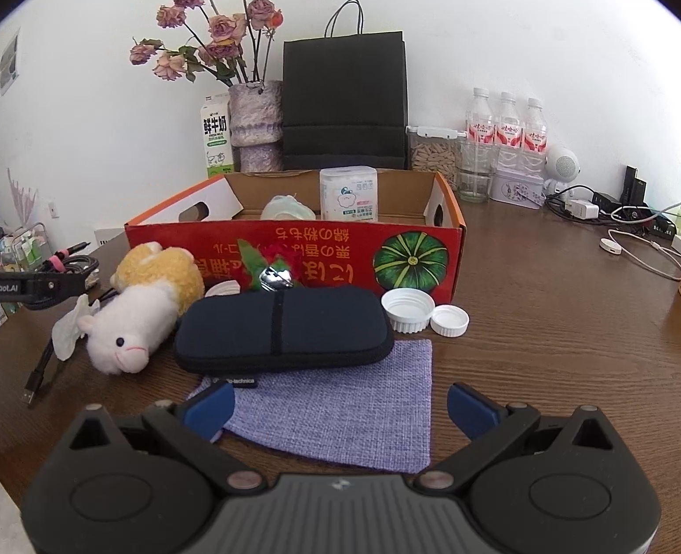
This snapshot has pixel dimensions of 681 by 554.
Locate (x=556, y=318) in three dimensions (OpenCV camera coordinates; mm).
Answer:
(192, 33, 243)

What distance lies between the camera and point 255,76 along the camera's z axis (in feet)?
1.916

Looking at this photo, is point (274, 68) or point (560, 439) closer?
point (560, 439)

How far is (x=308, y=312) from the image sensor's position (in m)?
0.203

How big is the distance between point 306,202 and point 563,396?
412 mm

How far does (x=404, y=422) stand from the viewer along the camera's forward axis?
6.37 inches

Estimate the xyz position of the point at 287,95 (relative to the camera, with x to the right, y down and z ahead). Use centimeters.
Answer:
(-11.0, -37.9, 59.8)

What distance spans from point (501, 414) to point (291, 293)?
0.164m

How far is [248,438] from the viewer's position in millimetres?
156

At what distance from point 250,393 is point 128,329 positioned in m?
0.101

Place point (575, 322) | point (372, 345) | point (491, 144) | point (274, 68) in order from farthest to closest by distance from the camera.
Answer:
point (274, 68), point (491, 144), point (575, 322), point (372, 345)

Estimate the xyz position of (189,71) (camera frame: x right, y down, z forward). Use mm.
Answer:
(-324, -454, 551)

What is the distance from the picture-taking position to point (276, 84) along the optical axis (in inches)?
24.06

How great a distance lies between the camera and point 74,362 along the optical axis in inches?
8.23

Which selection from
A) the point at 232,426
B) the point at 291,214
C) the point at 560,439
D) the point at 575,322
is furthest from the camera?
the point at 291,214

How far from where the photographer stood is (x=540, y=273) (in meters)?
0.316

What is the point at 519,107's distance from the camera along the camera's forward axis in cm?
56.0

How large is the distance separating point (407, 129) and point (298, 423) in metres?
0.572

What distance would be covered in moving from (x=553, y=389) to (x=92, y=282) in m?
0.483

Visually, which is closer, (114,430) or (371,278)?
(114,430)

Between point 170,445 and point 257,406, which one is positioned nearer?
point 170,445

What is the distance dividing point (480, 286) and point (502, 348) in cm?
8.9

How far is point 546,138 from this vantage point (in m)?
0.578
